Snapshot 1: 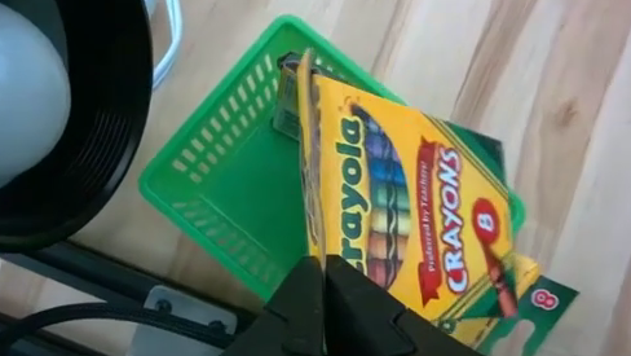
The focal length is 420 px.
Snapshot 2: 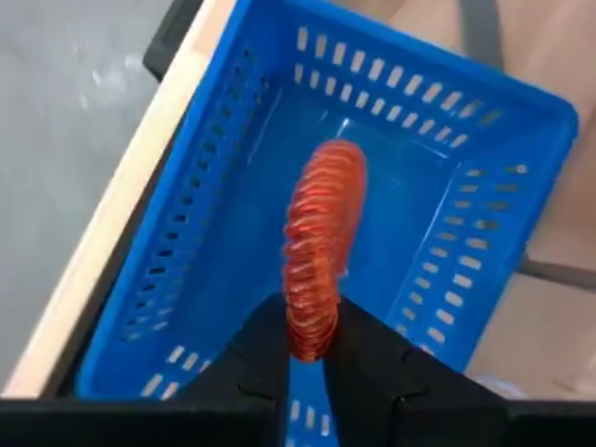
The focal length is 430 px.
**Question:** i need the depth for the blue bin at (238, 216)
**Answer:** around 188 mm

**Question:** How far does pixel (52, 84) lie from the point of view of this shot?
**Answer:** around 1020 mm

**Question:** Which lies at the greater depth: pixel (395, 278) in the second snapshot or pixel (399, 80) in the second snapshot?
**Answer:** pixel (395, 278) in the second snapshot

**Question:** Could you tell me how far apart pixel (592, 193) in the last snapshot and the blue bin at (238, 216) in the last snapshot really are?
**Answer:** around 150 mm

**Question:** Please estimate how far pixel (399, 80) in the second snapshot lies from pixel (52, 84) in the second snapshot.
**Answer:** around 1115 mm

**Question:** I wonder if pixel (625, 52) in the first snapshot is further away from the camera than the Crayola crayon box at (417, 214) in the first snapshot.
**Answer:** yes

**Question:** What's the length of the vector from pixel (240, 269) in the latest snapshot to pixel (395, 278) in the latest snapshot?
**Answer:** around 67 mm

